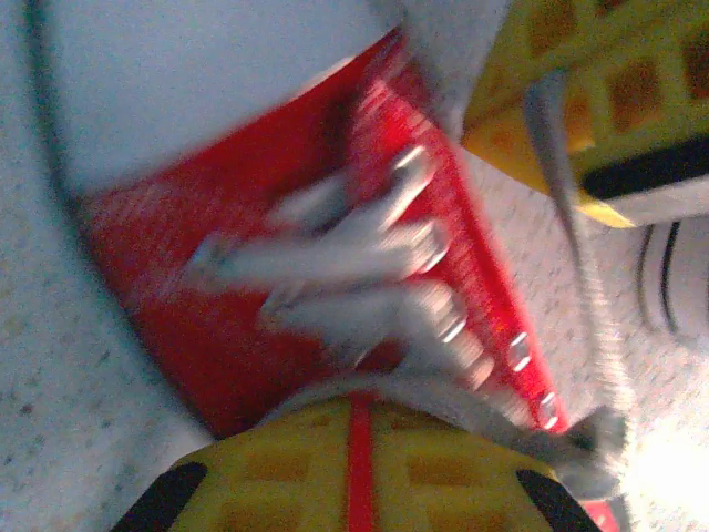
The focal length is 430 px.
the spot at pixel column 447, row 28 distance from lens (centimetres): 13.2
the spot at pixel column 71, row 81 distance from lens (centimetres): 9.8
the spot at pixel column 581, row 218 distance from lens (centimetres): 7.7
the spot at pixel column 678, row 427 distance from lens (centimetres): 19.8
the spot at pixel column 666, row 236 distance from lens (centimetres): 17.8
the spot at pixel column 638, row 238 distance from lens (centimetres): 17.4
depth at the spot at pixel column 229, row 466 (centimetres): 6.5
